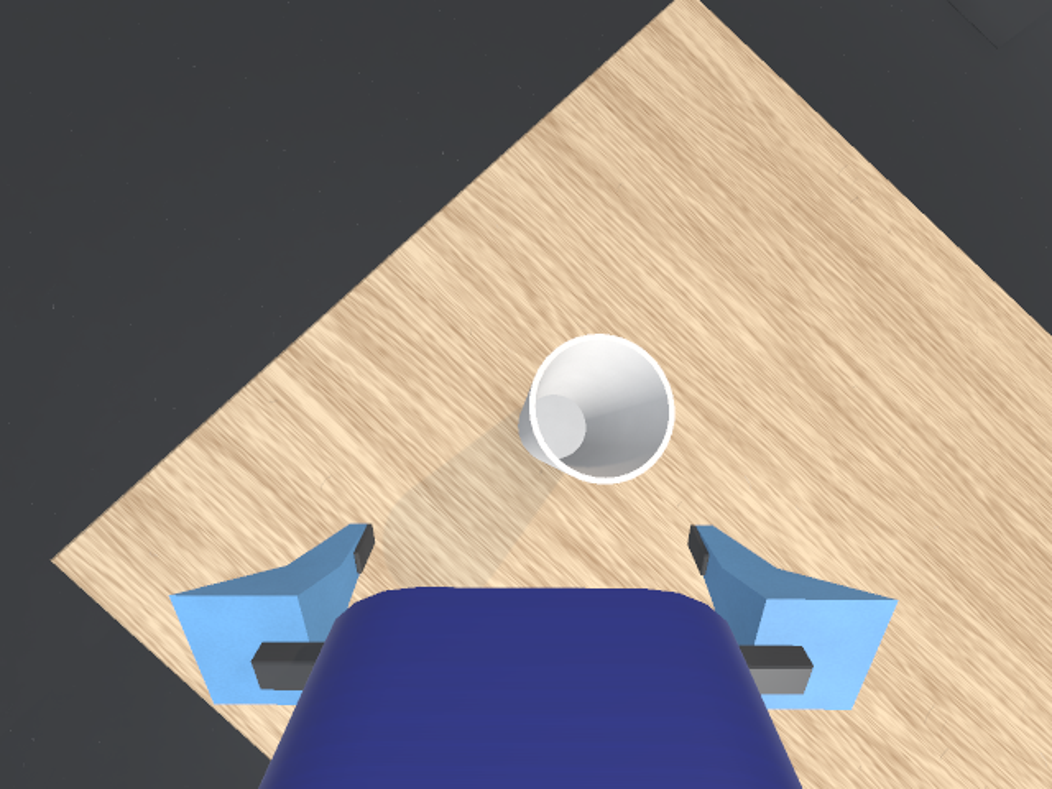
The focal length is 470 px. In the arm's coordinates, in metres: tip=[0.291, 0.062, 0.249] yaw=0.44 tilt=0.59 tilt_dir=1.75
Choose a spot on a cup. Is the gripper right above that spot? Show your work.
Cup: at (599, 410)
Going straight down, the gripper lands at: (488, 499)
Error right in the picture ≈ 0.070 m
Error up in the picture ≈ 0.059 m
Picture right, in the arm's axes = (cos(yaw), sin(yaw)) = (cos(0.44), sin(0.44)) = (0.905, 0.426)
Picture up, in the arm's axes = (-sin(yaw), cos(yaw)) = (-0.426, 0.905)
Move = error right * picture right + error up * picture up = 0.070 * (0.905, 0.426) + 0.059 * (-0.426, 0.905) = (0.038, 0.083) m
New position = tip + move = (0.291, 0.062) + (0.038, 0.083) = (0.329, 0.145) m
Length of the move = sqrt(0.038^2 + 0.083^2) = 0.091 m
Lined up (within 0.02 m)? 0.091 >= 0.02, so no
